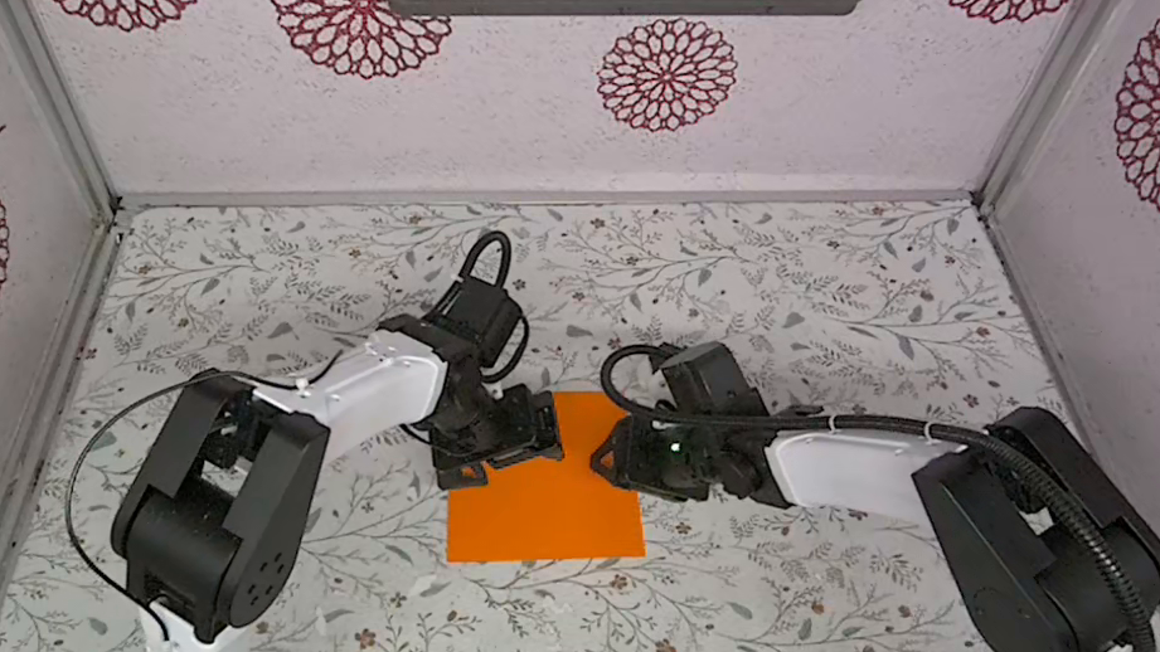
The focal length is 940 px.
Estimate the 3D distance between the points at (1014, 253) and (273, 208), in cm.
98.4
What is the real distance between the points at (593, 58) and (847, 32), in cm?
29.8
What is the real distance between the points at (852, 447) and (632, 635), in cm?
34.7
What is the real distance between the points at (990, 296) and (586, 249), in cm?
49.3
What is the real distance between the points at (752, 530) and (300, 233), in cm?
66.0
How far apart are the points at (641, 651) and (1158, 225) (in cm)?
69.6
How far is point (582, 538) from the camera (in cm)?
93.5
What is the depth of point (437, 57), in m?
1.124
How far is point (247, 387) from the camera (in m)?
0.570
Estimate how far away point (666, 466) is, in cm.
86.4
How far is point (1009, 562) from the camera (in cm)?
49.9
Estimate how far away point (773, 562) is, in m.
0.925
